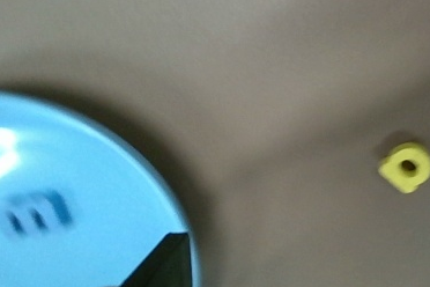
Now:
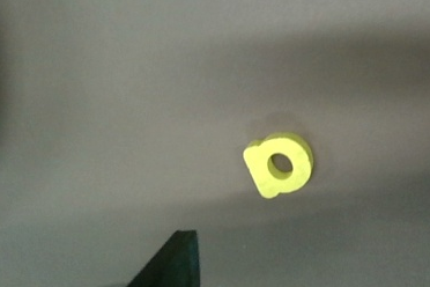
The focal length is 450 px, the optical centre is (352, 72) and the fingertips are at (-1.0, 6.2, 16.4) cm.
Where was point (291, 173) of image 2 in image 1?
[418, 169]
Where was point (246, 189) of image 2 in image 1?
[392, 193]
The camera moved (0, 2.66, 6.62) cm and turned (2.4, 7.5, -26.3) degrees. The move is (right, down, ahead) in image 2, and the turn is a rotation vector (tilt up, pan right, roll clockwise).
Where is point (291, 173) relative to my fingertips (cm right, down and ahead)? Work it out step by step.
In image 1: (418, 169)
Lens distortion: small
Corrected for the turn = (418, 169) rotated by (-2.4, -7.5, 26.3) degrees = (307, 194)
Parallax in y = 194 - 173 = 21 px
Pixels from centre = 194 - 72 = 122 px
Depth = (focal length · move down - pixels from centre · move ahead) / parallax = (450 · 2.66 - 122 · 6.62) / 21 = (1197 - 807.64) / 21 = 389.36 / 21 = 18.5 cm
Right of the camera = (x - centre x) · depth / focal length = (291 - 352) · 18.5 / 450 = -2.5 cm
Down from the camera = (y - centre y) · depth / focal length = (173 - 72) · 18.5 / 450 = 4.2 cm
Offset = (right, down, depth) - fingertips = (-2.5, 4.2, 18.5) - (-1.0, 6.2, 16.4) = (-1.5, -2.0, 2.1) cm
Between the fingers? no
